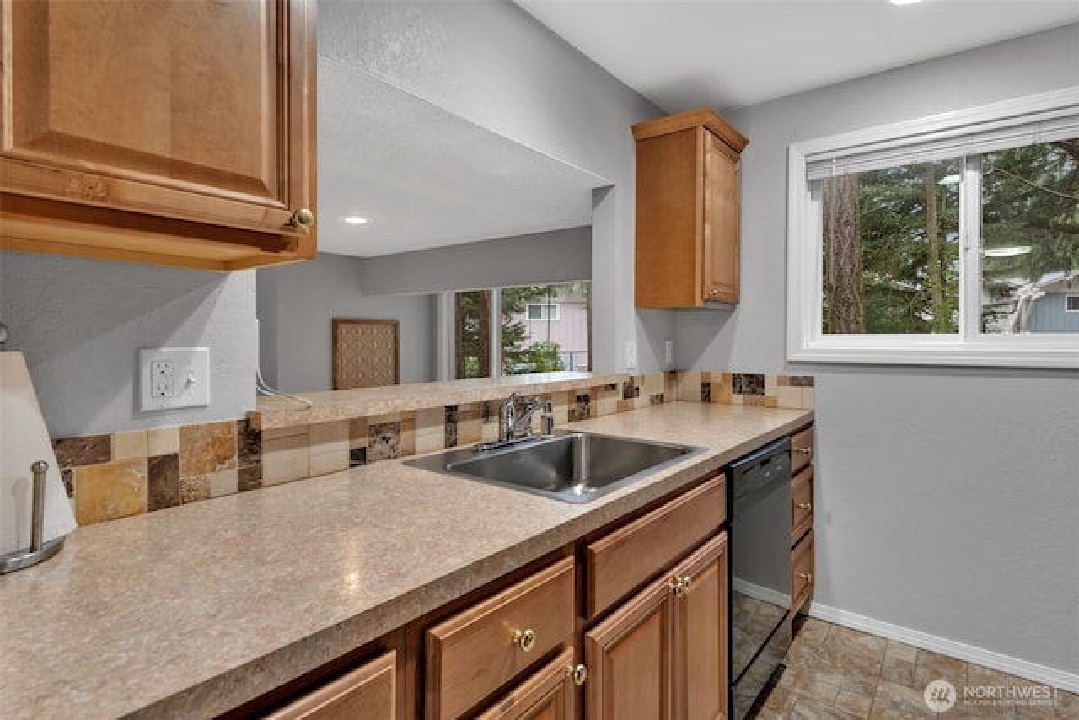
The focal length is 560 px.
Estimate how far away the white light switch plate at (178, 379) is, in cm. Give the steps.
Edges: (138, 378), (210, 378)
Physical span ~ 14.2 cm
Span in pixels = 210 - 138 = 72 px
Depth = focal length * physical span / span in pixels = 560 * 14.2 / 72 = 110.4 cm
